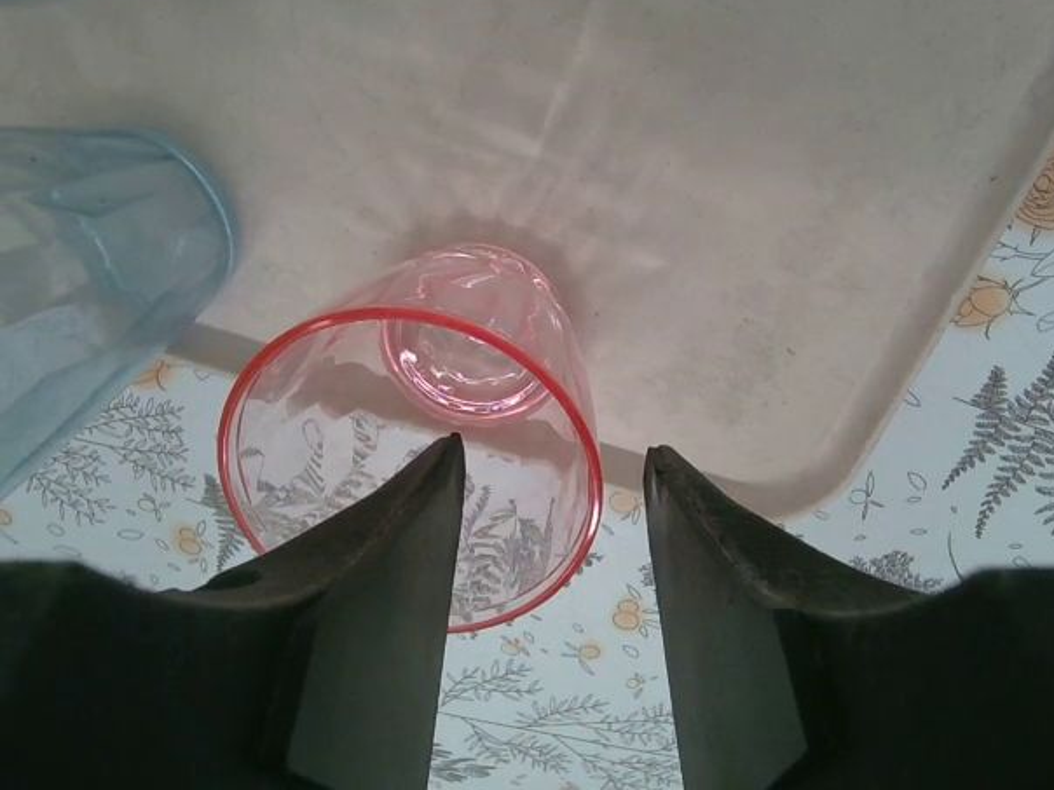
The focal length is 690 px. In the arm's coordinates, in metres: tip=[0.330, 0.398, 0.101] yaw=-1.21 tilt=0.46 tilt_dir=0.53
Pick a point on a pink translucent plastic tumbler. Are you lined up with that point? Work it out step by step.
Pink translucent plastic tumbler: at (463, 370)
Where the gripper would land: (577, 324)
Gap right in the picture ≈ -0.039 m
Gap up in the picture ≈ -0.017 m
Picture right, in the arm's axes = (cos(yaw), sin(yaw)) = (cos(-1.21), sin(-1.21)) = (0.353, -0.936)
Picture up, in the arm's axes = (-sin(yaw), cos(yaw)) = (0.936, 0.353)
Move = gap right × picture right + gap up × picture up = -0.039 × (0.353, -0.936) + (-0.017) × (0.936, 0.353) = (-0.030, 0.031) m
Goal = tip + move = (0.330, 0.398) + (-0.030, 0.031) = (0.300, 0.429) m
Length of the move = √((-0.030)² + 0.031²) = 0.043 m
Lined up (within 0.02 m)? 0.043 ≥ 0.02, so no
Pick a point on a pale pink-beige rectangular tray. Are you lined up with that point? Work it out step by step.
Pale pink-beige rectangular tray: at (758, 157)
Where the gripper would land: (577, 324)
Gap right in the picture ≈ 0.052 m
Gap up in the picture ≈ 0.054 m
Picture right, in the arm's axes = (cos(yaw), sin(yaw)) = (cos(-1.21), sin(-1.21)) = (0.353, -0.936)
Picture up, in the arm's axes = (-sin(yaw), cos(yaw)) = (0.936, 0.353)
Move = gap right × picture right + gap up × picture up = 0.052 × (0.353, -0.936) + 0.054 × (0.936, 0.353) = (0.069, -0.030) m
Goal = tip + move = (0.330, 0.398) + (0.069, -0.030) = (0.399, 0.368) m
Length of the move = √(0.069² + (-0.030)²) = 0.075 m
Lined up (within 0.02 m)? 0.075 ≥ 0.02, so no
